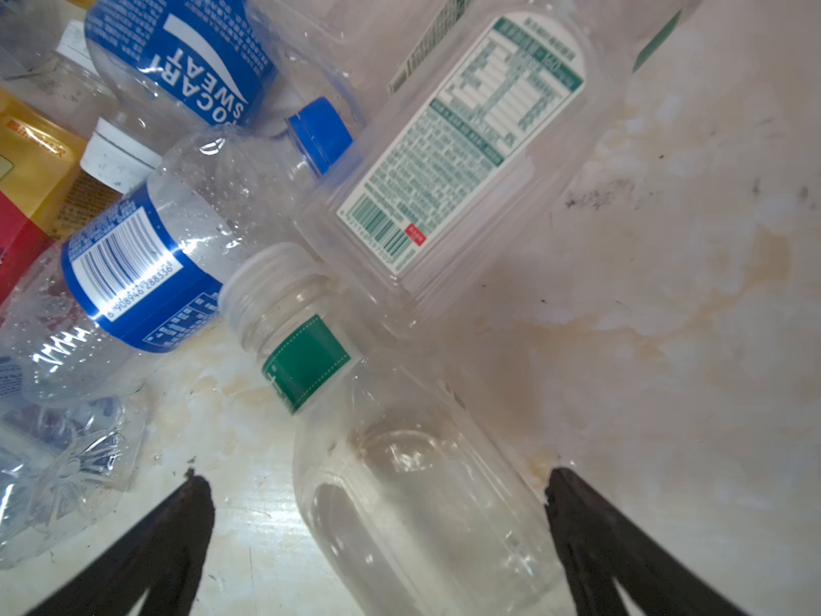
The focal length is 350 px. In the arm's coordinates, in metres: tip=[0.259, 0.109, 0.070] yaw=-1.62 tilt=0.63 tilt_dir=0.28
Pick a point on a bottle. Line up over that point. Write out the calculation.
Bottle: pixel (117, 293)
Going straight down, the gripper lands at: (406, 431)
Gap right in the image ≈ -0.092 m
Gap up in the image ≈ 0.054 m
Image right, in the arm's axes = (cos(yaw), sin(yaw)) = (cos(-1.62), sin(-1.62)) = (-0.049, -0.999)
Image up, in the arm's axes = (-sin(yaw), cos(yaw)) = (0.999, -0.049)
Move = gap right × image right + gap up × image up = -0.092 × (-0.049, -0.999) + 0.054 × (0.999, -0.049) = (0.058, 0.089) m
New position = tip + move = (0.259, 0.109) + (0.058, 0.089) = (0.317, 0.198) m
Length of the move = √(0.058² + 0.089²) = 0.106 m
Lined up before moving (within 0.02 m)? 0.106 ≥ 0.02, so no
